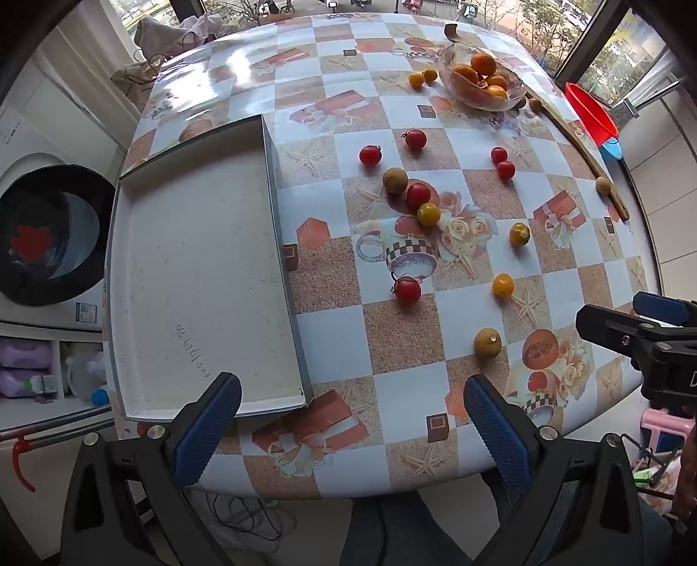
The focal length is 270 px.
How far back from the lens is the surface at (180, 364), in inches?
8.7 in
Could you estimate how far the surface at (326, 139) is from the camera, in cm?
25.9 cm
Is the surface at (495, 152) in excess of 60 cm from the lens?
Nope
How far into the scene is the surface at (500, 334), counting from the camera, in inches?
8.9 in
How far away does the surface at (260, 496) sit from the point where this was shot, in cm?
20.3 cm
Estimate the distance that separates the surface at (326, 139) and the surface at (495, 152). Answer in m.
0.191 m
